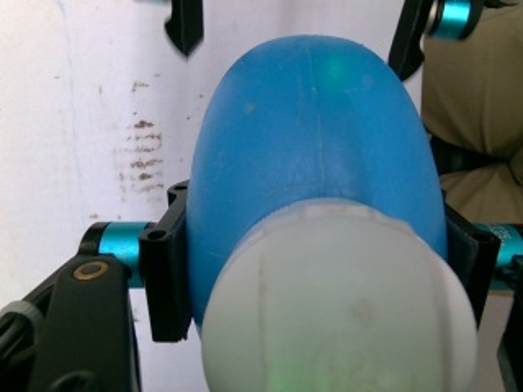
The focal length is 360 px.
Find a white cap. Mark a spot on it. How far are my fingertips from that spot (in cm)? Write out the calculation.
Where the fingertips would meet: at (301, 219), depth ≈ 11.4 cm
White cap: at (339, 314), depth ≈ 5.5 cm
Ahead = object depth − fingertip depth = 5.5 − 11.4 = -5.9 cm
Right of the fingertips ≈ 0.1 cm
Down from the fingertips ≈ 1.1 cm
Total distance = √(ahead² + right² + down²) = √((-5.9)² + 0.1² + 1.1²) = 6.0 cm
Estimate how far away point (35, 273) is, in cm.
32.9
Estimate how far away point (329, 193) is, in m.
0.07
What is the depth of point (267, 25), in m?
0.30
